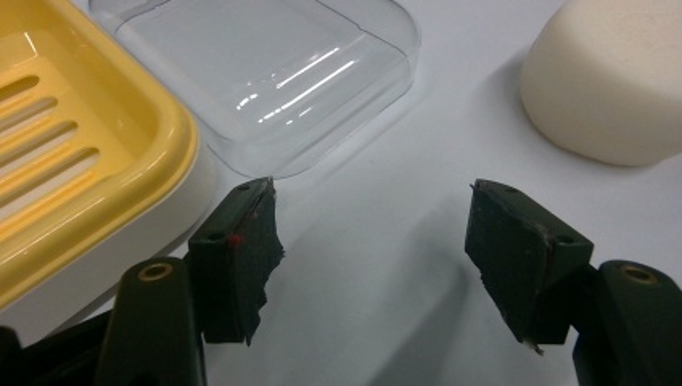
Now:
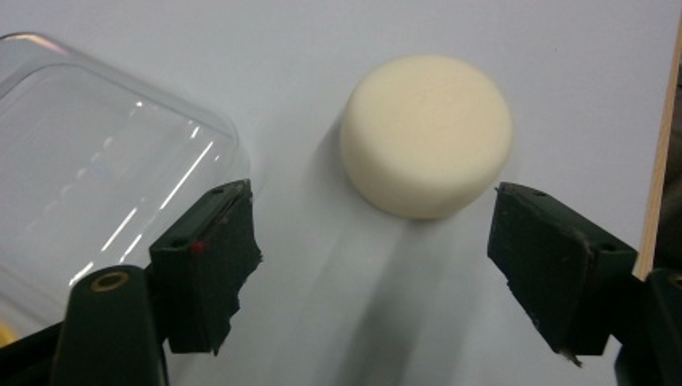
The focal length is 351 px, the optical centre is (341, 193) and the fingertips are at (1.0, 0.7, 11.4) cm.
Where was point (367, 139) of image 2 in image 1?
[583, 40]
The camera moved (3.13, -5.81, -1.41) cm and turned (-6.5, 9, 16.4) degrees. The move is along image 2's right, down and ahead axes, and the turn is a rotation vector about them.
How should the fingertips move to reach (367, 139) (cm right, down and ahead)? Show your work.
Match in image 1: (583, 40)
Lens distortion: small
With the camera's turn undone = (583, 40) rotated by (6.5, -9, -16.4) degrees = (467, -50)
Disparity in y = -50 - 139 = -189 px
Pixels from centre = -50 - 193 = -243 px
Depth = (focal length * move down - pixels from centre * move ahead) / disparity = (351 * (-5.81) - (-243) * (-1.41)) / (-189) = (-2039.31 - 342.63) / (-189) = -2381.94 / (-189) = 12.6 cm
Right of the camera = (x - centre x) * depth / focal length = (367 - 341) * 12.6 / 351 = 0.9 cm
Down from the camera = (y - centre y) * depth / focal length = (139 - 193) * 12.6 / 351 = -1.9 cm
Offset = (right, down, depth) - fingertips = (0.9, -1.9, 12.6) - (1.0, 0.7, 11.4) = (-0.1, -2.6, 1.2) cm
Between the fingers? no
